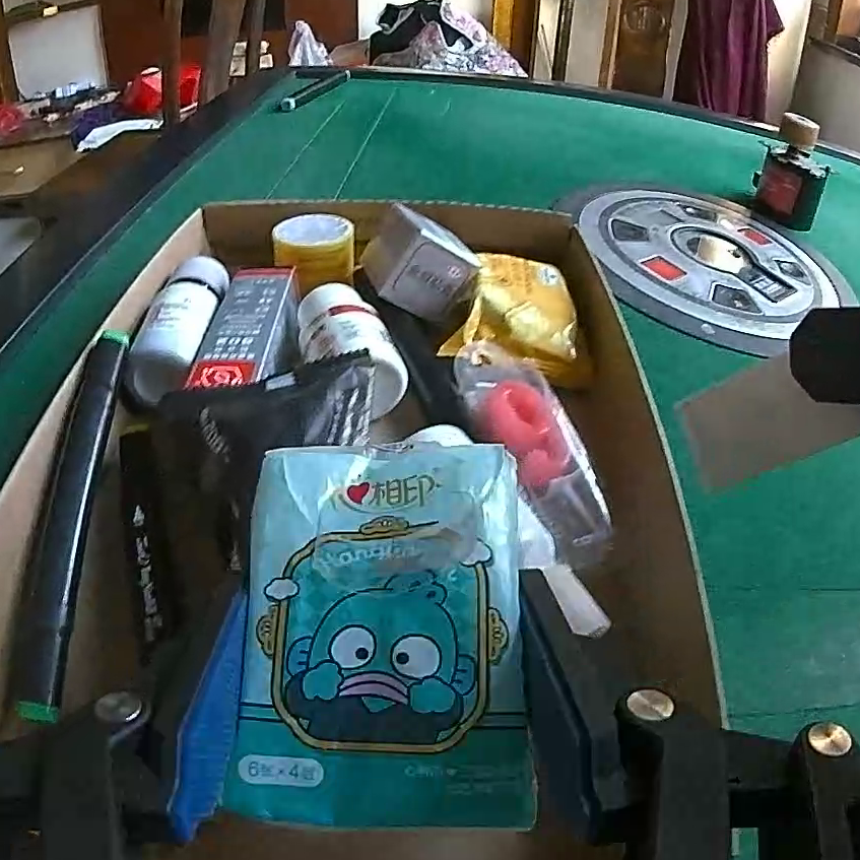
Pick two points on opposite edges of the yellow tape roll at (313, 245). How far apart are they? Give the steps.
True size ≈ 3.9 cm
Edge pixels: (273, 257), (355, 250)
Size in the image = √((355 − 273)² + (257 − 250)²) = 82 px
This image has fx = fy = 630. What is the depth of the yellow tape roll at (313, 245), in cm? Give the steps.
Distance = focal length × true size ÷ size in the image = 630 × 3.9 ÷ 82 = 30.0 cm
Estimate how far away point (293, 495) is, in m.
0.12
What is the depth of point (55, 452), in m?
0.20
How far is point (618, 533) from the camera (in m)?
0.20
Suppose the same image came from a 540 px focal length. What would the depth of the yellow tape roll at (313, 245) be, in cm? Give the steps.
Distance = focal length × true size ÷ size in the image = 540 × 3.9 ÷ 82 = 25.7 cm
